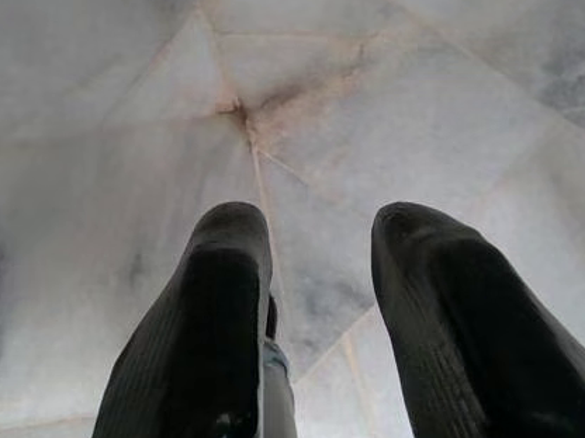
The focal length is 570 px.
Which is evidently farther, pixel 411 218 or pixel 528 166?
pixel 528 166

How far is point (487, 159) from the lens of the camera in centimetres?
68.2

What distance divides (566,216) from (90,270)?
554mm

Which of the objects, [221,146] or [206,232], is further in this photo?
[221,146]

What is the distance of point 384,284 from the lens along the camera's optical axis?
9.0cm

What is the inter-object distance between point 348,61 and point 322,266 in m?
0.25

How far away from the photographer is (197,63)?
66.9 cm

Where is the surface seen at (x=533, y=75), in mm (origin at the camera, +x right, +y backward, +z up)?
(285, -691, 172)

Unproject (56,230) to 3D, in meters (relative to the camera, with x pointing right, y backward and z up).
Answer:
(-0.278, -0.653, -0.015)

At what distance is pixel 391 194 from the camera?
672mm

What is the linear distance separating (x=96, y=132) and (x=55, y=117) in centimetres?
5.4

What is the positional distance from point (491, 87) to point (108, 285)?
0.51 m

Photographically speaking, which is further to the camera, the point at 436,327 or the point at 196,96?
the point at 196,96

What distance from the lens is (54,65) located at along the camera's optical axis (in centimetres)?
66.0

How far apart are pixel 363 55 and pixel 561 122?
24.4 cm

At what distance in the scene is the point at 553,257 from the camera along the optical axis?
0.68m

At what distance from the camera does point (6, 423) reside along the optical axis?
64.1cm

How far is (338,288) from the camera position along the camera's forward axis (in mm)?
662

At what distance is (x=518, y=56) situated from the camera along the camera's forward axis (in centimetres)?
69.1

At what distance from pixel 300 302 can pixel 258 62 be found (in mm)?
288

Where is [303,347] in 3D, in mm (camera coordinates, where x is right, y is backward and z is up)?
(11, -655, -145)
